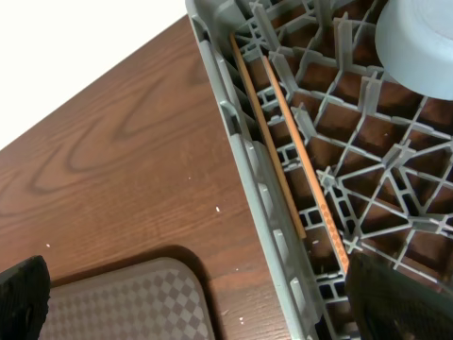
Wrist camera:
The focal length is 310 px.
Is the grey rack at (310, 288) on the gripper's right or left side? right
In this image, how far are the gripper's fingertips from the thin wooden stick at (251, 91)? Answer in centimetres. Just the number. 27.5
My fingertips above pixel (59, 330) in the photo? yes
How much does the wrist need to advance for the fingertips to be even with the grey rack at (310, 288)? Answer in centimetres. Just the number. 12.3
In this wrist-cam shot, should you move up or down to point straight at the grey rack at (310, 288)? down
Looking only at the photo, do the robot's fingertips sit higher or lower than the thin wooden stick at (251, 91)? lower
